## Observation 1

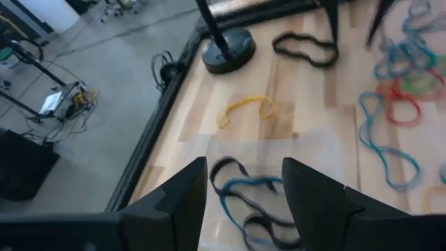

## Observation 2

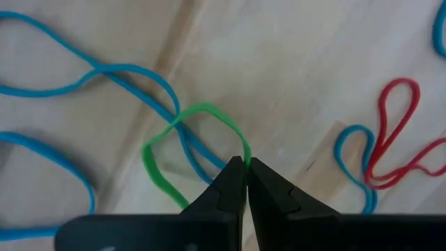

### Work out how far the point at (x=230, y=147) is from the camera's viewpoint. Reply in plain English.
Estimated at 0.12 metres.

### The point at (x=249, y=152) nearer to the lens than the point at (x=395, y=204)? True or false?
True

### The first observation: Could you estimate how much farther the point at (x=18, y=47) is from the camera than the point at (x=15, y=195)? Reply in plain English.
The gap is 0.35 metres.

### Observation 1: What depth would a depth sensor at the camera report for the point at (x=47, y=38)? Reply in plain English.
Approximately 4.56 metres.

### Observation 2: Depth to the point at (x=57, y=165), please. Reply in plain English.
Roughly 0.11 metres.

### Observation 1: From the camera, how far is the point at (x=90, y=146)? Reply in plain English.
That's 2.18 metres.

